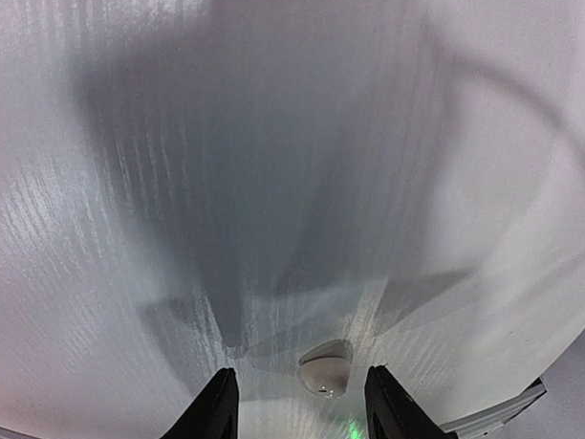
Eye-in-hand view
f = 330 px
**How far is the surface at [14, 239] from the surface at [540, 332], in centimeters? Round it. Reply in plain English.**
Taking depth into account, the surface at [14, 239] and the surface at [540, 332] are 23 centimeters apart.

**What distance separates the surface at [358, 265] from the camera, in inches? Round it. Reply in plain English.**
The estimated depth of the surface at [358, 265] from the camera is 3 inches.

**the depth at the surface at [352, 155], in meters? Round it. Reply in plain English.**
The surface at [352, 155] lies at roughly 0.06 meters from the camera.

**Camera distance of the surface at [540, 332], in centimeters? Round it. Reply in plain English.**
In camera coordinates, the surface at [540, 332] has a depth of 14 centimeters.

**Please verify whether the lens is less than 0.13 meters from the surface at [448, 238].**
Yep.

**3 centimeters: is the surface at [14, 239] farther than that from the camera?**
Yep.

